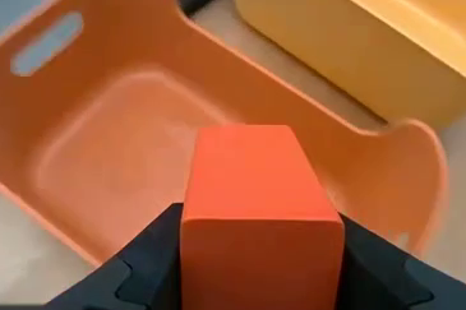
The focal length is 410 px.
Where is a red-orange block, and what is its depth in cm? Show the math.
Position in the image: (262, 225)
Edges: (180, 236), (342, 236)
Size in the image = 342 - 180 = 162 px
Physical size ≈ 3.0 cm
Distance = focal length * physical size / size in the image = 410 * 3.0 / 162 = 7.6 cm
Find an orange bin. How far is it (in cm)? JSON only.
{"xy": [74, 133], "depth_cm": 25.5}
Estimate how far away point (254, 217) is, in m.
0.075
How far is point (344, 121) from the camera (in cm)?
22.5
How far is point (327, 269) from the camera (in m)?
0.077
